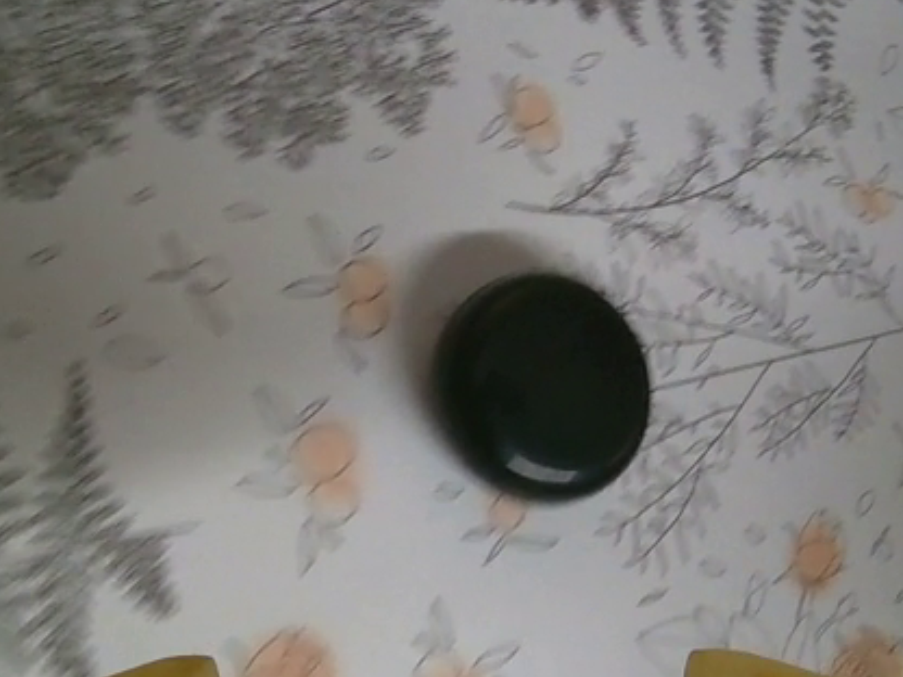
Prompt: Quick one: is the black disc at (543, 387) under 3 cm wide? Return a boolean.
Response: False

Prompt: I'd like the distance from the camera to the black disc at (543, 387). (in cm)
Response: About 17.2 cm

